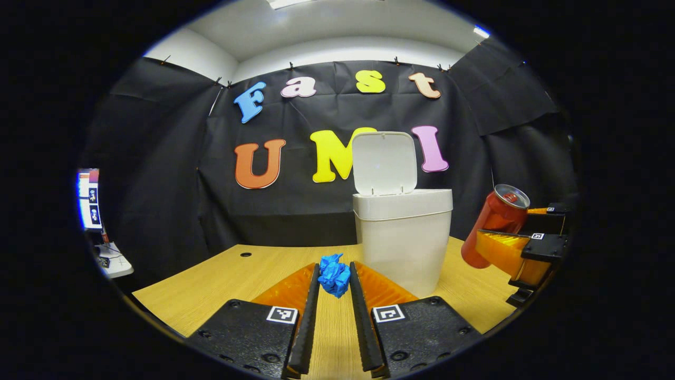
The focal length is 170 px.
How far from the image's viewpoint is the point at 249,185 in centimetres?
77.0

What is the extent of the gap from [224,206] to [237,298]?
0.61 metres

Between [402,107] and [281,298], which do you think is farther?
[402,107]

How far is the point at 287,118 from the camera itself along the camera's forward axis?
0.79 m

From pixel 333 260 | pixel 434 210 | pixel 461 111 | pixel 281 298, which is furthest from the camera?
pixel 461 111

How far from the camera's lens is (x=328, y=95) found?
31.60 inches

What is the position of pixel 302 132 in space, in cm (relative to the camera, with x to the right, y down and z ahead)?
(-16.3, -36.2, 78.4)

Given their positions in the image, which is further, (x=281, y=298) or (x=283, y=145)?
(x=283, y=145)

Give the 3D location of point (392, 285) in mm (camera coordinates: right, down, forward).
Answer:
(40, 71, 97)

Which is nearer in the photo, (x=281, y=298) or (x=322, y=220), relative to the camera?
(x=281, y=298)

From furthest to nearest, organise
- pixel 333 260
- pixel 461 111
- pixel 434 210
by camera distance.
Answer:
pixel 461 111, pixel 434 210, pixel 333 260

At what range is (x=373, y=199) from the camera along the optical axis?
26.1 centimetres

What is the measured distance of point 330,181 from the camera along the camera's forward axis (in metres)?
0.77

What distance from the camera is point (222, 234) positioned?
75.6 centimetres

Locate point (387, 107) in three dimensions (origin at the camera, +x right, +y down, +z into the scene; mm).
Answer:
(301, -581, 824)

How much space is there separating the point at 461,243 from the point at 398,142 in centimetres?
56.4

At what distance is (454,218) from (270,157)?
3.321ft

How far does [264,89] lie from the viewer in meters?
0.81

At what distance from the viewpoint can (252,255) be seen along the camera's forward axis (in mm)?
610

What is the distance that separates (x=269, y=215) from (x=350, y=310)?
1.973 feet

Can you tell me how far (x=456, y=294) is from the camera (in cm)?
25.6

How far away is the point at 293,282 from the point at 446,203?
0.889ft

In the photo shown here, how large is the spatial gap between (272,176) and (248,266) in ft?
1.58
